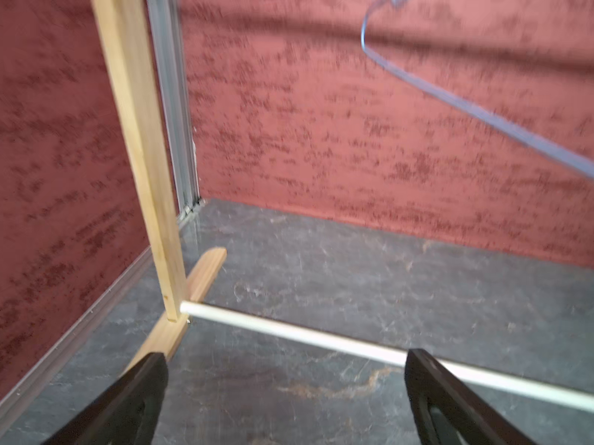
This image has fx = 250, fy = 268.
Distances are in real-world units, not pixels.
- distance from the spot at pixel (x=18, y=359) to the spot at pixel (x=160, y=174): 260 millimetres
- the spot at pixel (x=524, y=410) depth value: 263 millimetres
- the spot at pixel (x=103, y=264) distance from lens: 349 millimetres
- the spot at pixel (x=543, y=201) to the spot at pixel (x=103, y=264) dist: 724 millimetres
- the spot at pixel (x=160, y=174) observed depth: 202 millimetres
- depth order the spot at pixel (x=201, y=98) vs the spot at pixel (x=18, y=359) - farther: the spot at pixel (x=201, y=98)
